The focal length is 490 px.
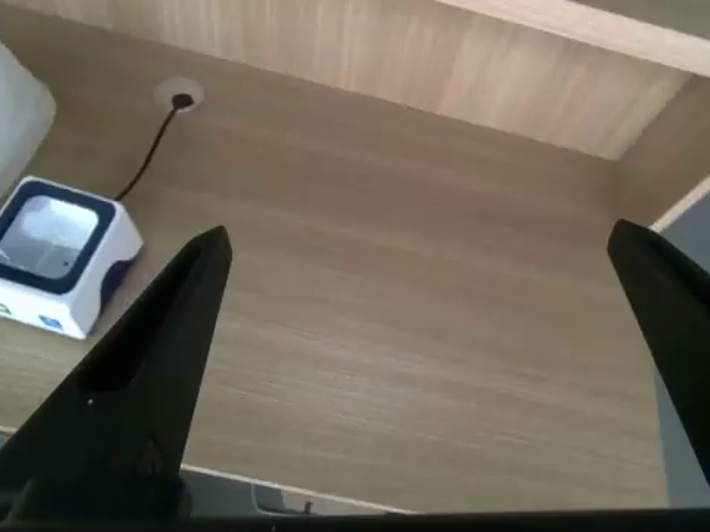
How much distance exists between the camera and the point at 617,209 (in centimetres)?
63.2

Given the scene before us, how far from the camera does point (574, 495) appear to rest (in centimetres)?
45.8

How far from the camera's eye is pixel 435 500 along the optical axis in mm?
445

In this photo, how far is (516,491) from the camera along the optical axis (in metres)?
0.454
